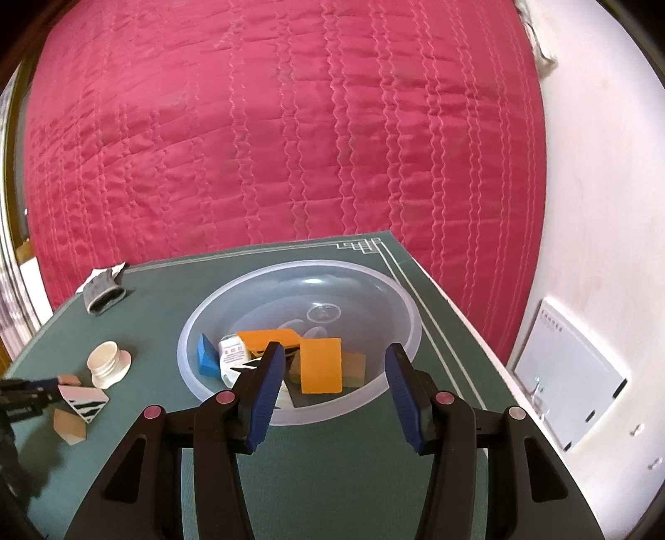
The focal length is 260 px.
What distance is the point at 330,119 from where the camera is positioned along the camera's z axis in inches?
16.40

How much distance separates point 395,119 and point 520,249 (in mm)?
476

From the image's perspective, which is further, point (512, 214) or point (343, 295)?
point (512, 214)

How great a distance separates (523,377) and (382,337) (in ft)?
2.637

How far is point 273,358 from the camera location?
0.101m

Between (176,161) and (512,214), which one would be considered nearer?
(176,161)

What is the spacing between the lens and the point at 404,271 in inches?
14.11

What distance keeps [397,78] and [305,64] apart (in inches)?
7.26

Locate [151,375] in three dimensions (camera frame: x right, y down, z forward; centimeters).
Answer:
(-18.7, 9.7, 20.1)

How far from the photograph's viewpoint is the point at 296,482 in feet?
0.400

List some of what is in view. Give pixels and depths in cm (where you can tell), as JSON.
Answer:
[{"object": "socket panel", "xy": [570, 366]}, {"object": "orange block", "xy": [321, 366], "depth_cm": 17.4}]

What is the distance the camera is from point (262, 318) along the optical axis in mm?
279

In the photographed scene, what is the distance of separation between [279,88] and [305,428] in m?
0.528

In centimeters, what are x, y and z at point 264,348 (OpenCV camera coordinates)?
(-5.4, 5.4, 19.4)

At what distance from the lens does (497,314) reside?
640 mm

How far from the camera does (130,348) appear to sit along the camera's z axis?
236 mm

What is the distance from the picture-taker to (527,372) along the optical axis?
2.126 ft

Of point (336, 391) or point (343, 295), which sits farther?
point (343, 295)
